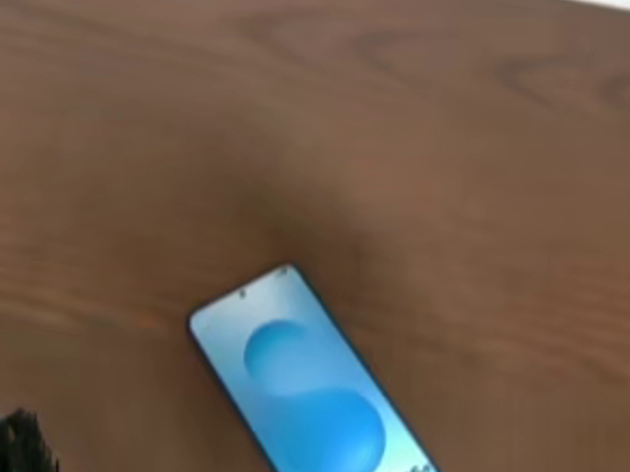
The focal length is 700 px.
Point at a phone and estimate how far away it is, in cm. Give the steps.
Location: (348, 457)
Edges: (259, 443), (366, 371)
Apparent size = √((366 − 259)² + (443 − 371)²) = 129 px
True size ≈ 7.2 cm
Depth = focal length × true size ÷ apparent size = 700 × 7.2 ÷ 129 = 39.1 cm
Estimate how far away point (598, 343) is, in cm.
45.0
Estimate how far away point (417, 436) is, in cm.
39.8
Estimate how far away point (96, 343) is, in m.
0.388
